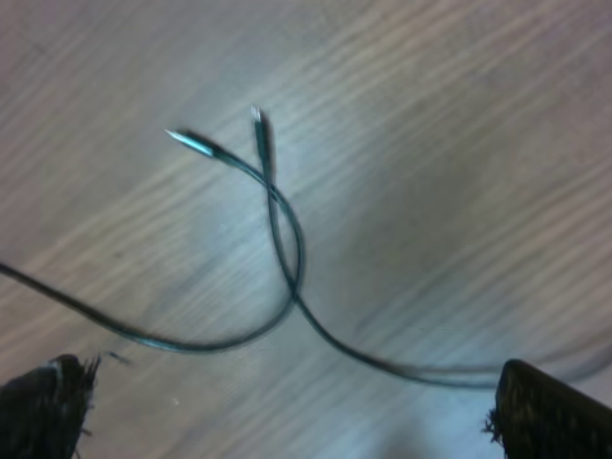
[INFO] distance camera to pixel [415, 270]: 0.277 meters
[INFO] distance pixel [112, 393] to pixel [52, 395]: 0.250 meters
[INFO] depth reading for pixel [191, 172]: 0.278 meters
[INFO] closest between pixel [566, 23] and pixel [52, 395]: pixel [52, 395]
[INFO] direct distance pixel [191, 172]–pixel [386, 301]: 0.158 meters
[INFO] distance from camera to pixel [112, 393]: 0.295 meters
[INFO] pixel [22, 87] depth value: 0.277 meters
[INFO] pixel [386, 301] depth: 0.280 meters
